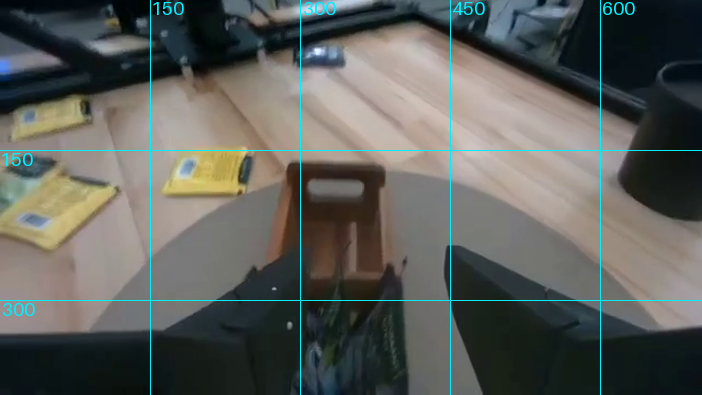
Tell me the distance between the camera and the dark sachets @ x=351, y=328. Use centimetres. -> 20.1 cm.
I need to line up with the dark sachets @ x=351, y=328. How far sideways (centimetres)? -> 0.8 cm to the left.
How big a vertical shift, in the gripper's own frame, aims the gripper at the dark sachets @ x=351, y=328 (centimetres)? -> 8.3 cm down.
